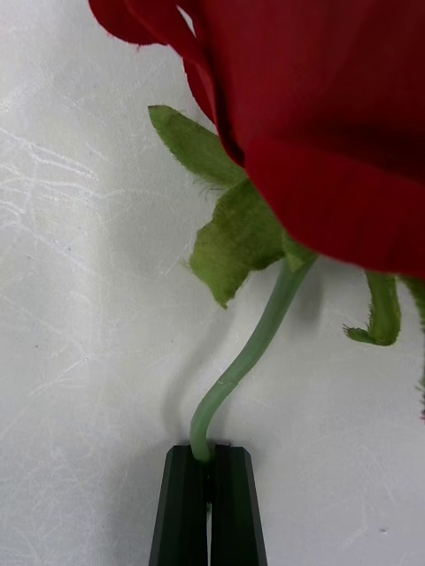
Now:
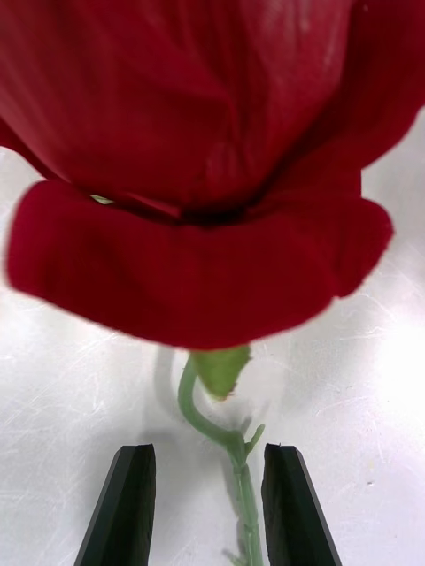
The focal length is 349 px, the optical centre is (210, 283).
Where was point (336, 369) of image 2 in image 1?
[313, 398]
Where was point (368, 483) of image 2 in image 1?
[381, 531]
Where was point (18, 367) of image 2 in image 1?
out of view
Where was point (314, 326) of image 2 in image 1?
[278, 352]
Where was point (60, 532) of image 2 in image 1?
out of view
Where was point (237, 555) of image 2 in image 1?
out of view
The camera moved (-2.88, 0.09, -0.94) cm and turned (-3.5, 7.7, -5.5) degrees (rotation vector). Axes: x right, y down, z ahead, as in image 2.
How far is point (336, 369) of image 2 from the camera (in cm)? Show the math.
Same point in image 1: (313, 398)
Lens distortion: small
Without the rotation = (313, 398) rotated by (3.5, -7.7, 5.5) degrees = (252, 379)
Disparity in x = 252 - 336 = -84 px
Pixels from centre = 252 - 210 = 42 px
Depth = (focal length · move right - pixels from centre · move ahead) / disparity = (349 · (-2.88) - 42 · (-0.94)) / (-84) = (-1005.12 - (-39.48)) / (-84) = -965.64 / (-84) = 11.5 cm
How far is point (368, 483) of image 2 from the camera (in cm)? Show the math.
Same point in image 1: (381, 531)
Lens distortion: too large to triangulate
Depth by eye ≈ 13.2 cm
